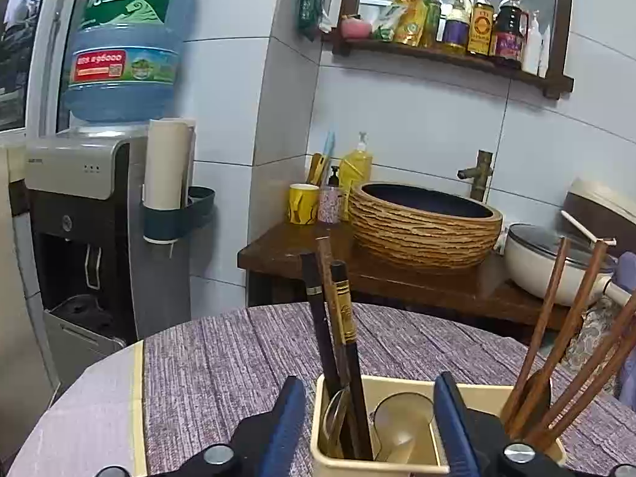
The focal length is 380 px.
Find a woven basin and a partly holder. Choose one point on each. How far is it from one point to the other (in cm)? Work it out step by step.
Woven basin: at (416, 227), depth ≈ 75.2 cm
Partly holder: at (160, 224), depth ≈ 61.8 cm
Offset in the image plane ≈ 48.3 cm
Depth offset = 75.2 - 61.8 = 13.4 cm
Total distance = √(offset in the image plane² + depth offset²) = √(48.3² + 13.4²) = 50.1 cm
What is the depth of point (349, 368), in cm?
19.1
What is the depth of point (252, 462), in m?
0.079
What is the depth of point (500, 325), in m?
0.805
